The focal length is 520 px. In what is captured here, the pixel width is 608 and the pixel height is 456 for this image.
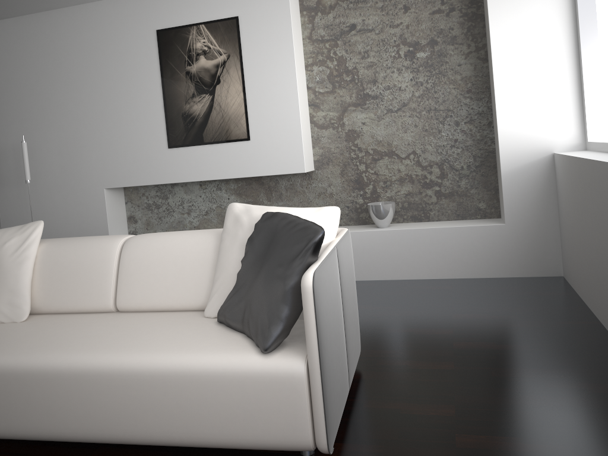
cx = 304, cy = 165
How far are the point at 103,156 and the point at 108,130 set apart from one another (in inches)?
9.1

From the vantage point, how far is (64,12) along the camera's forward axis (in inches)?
183

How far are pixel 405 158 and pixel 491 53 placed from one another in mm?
1020

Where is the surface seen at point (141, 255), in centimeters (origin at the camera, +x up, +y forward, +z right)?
(-43, 251, -78)

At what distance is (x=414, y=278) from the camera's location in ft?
13.0

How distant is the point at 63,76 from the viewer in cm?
468

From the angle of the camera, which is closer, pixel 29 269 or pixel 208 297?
pixel 208 297

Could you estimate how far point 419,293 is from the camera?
141 inches

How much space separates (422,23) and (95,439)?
3487mm

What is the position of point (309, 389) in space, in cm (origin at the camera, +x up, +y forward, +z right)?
(-74, 172, 2)

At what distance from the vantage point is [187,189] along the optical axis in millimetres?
4723

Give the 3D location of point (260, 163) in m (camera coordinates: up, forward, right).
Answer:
(0.01, 4.22, -0.35)

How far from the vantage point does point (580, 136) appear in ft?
11.8

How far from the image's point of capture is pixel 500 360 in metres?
2.42

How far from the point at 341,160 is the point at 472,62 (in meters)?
1.27

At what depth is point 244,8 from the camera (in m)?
4.19

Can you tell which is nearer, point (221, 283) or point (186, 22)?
point (221, 283)

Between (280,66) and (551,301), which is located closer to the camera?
(551,301)

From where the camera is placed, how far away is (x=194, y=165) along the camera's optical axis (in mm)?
4385

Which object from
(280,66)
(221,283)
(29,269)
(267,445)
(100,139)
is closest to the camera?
(267,445)

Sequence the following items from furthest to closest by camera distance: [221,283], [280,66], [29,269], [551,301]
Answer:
[280,66], [551,301], [29,269], [221,283]

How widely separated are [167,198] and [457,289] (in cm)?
265

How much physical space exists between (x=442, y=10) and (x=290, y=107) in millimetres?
1398
